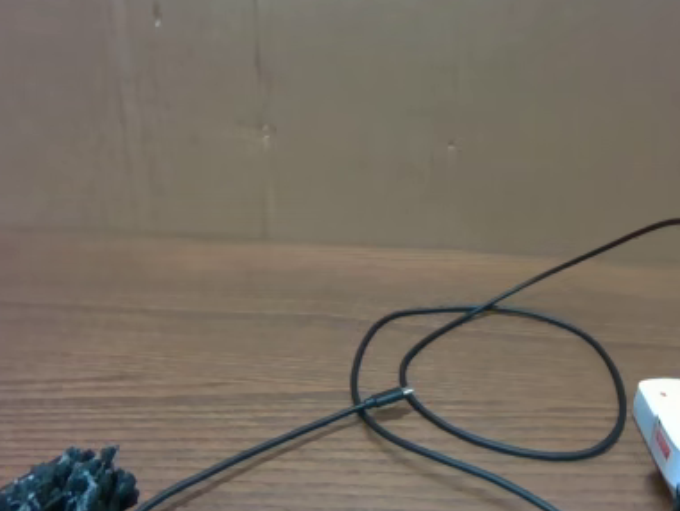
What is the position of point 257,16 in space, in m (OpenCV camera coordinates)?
(-0.077, -0.229, 0.572)

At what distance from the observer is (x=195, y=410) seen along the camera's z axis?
1.287 ft

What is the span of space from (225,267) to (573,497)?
0.394 metres

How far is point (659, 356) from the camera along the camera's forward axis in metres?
0.434

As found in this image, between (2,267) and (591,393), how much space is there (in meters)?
0.555

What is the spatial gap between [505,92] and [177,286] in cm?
36.6

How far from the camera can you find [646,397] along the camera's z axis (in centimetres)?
34.7

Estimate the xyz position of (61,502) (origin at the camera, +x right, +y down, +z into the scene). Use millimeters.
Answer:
(-38, 34, 83)

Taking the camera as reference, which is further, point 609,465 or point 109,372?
point 109,372

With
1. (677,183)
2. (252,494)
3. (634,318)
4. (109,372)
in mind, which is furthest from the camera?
(677,183)

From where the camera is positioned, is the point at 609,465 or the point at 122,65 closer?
the point at 609,465

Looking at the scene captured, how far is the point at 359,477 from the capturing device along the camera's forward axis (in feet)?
1.087

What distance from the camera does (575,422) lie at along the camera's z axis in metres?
0.367

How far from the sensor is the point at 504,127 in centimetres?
57.2

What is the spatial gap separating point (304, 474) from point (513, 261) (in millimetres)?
354

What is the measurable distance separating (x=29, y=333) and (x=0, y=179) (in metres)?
0.274

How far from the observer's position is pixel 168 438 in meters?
0.368

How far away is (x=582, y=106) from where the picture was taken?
0.551m

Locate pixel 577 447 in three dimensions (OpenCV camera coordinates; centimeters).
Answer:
(14.9, 12.1, 34.6)

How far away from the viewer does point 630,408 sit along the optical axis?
37.9 centimetres

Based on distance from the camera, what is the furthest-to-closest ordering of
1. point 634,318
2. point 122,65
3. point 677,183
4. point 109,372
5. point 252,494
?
point 122,65 > point 677,183 > point 634,318 > point 109,372 > point 252,494

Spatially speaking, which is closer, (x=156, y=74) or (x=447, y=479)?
(x=447, y=479)

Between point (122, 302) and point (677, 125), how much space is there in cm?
55.0
